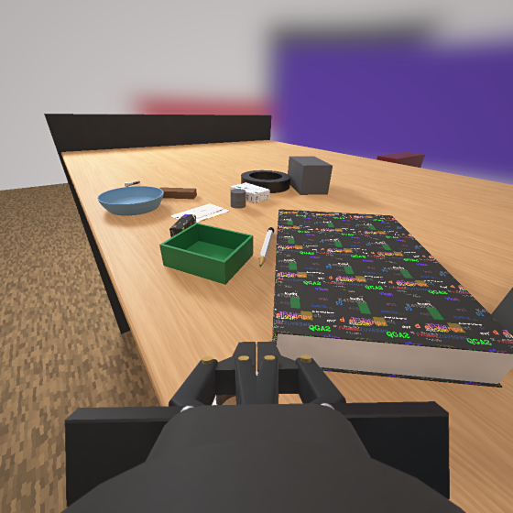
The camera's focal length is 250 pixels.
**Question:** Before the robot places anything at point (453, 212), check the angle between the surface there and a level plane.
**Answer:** 0 deg.

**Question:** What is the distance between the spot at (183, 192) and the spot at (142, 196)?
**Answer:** 8 centimeters.

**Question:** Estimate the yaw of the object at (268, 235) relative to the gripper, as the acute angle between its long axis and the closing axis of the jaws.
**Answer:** 79 deg.

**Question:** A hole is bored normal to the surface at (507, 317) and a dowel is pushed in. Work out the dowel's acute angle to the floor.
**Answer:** 90 deg.

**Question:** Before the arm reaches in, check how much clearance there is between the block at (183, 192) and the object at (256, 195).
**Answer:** 7 centimeters.

